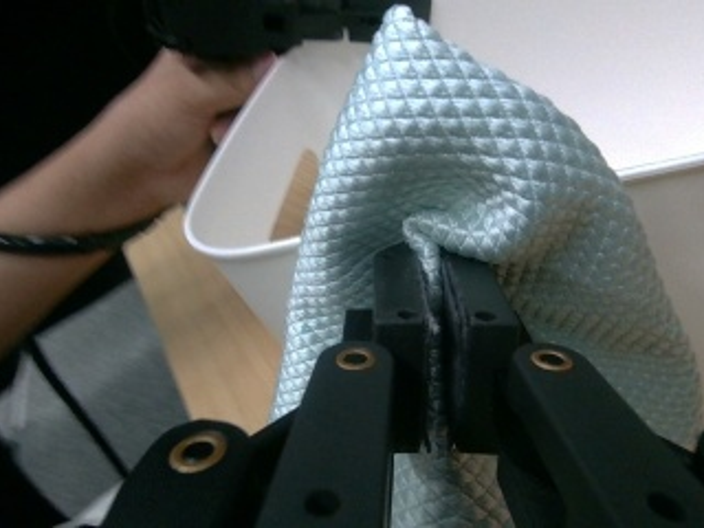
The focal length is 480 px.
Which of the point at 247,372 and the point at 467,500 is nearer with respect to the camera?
the point at 467,500

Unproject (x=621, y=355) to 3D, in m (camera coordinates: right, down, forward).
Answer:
(0.062, 0.021, 0.106)

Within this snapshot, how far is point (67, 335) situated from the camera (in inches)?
63.53

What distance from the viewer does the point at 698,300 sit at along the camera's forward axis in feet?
0.399

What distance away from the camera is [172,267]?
434mm

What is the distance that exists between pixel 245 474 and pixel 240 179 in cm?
14.0

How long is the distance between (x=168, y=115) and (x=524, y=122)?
0.756 feet

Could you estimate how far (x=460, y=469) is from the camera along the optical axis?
0.086 metres

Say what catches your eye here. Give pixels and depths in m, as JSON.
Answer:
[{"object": "soft blue cloth", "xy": [485, 174], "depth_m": 0.089}]

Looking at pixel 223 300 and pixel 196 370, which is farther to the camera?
pixel 223 300

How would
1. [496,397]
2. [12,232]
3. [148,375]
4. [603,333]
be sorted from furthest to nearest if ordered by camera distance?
1. [148,375]
2. [12,232]
3. [603,333]
4. [496,397]

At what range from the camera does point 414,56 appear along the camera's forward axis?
8.5 cm

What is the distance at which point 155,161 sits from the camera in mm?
279

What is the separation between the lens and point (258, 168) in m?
0.193

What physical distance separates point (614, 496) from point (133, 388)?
143.4cm

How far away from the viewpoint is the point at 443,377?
86 millimetres

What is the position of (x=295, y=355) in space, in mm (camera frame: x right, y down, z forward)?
(-13, 21, 109)

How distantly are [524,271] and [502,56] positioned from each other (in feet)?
0.666
